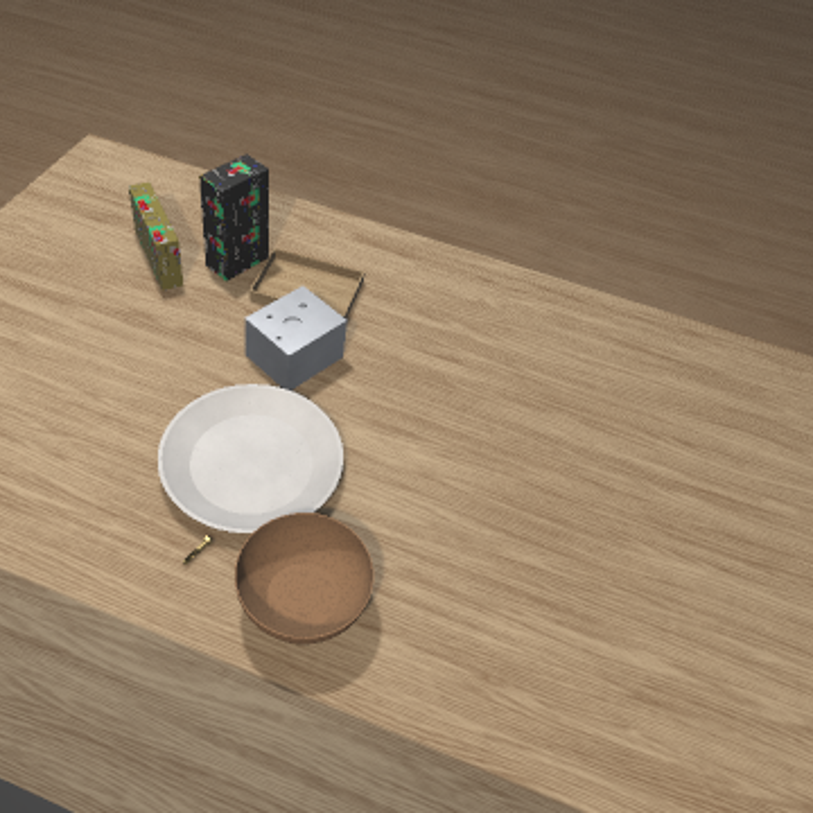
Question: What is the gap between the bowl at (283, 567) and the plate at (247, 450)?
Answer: 0.5 in

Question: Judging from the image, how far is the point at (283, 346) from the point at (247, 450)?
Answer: 5.1 in

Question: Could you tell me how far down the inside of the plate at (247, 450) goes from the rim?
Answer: 0.7 in

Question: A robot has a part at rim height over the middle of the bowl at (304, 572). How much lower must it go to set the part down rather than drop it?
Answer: 1.9 in

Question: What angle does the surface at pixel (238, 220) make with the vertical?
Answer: 0 degrees

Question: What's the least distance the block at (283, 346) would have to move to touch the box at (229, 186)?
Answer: 4.9 in

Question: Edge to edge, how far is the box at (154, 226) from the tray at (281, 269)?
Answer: 3.7 in

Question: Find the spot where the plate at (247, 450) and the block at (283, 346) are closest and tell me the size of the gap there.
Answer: 0.5 in

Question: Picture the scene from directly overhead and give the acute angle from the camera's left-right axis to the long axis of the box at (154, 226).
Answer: 63 degrees

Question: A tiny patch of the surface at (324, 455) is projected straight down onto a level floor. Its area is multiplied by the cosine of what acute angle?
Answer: 29 degrees

